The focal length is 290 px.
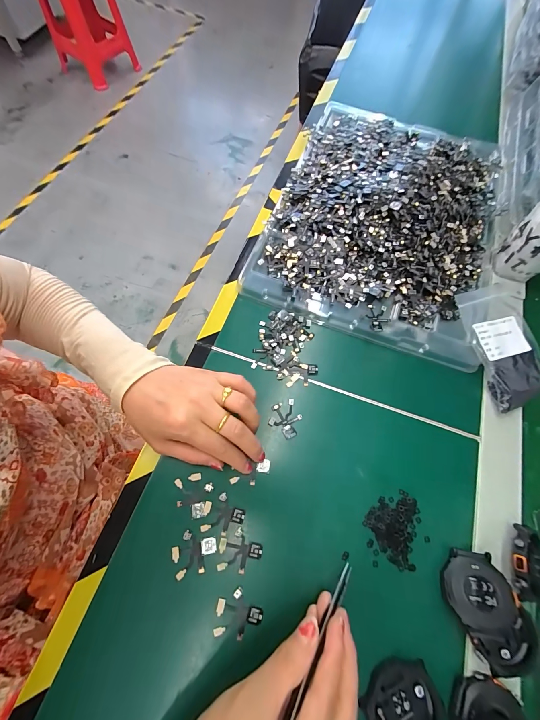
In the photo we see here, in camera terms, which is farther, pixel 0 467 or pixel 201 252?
pixel 201 252

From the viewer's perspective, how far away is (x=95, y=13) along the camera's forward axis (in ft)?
5.698

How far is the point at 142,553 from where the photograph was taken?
0.769ft

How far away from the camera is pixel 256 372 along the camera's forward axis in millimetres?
295

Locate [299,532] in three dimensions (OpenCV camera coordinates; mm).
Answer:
(25, 146, 242)

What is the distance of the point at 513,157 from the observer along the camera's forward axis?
40.3cm

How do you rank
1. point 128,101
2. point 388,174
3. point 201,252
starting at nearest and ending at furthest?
point 388,174, point 201,252, point 128,101

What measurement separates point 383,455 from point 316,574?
0.377 feet

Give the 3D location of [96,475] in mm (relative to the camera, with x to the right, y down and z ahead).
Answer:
(-234, 156, 385)

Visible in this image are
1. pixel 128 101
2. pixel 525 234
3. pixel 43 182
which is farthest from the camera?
pixel 128 101

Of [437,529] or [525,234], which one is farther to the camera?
[525,234]

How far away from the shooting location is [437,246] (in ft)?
1.106

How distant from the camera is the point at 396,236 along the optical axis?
1.098 ft

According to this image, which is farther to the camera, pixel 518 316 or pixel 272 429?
pixel 518 316

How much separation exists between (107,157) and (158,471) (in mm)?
1899

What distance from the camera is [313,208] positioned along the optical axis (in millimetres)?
348

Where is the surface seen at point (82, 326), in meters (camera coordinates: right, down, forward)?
(-0.188, -0.033, 0.287)

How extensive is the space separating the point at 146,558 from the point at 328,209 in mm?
399

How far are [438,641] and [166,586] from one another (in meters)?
0.215

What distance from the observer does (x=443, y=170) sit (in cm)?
38.8

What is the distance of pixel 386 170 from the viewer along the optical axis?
0.376 metres

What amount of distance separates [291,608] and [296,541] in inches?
1.77

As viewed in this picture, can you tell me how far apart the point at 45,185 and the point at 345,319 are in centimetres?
188.5
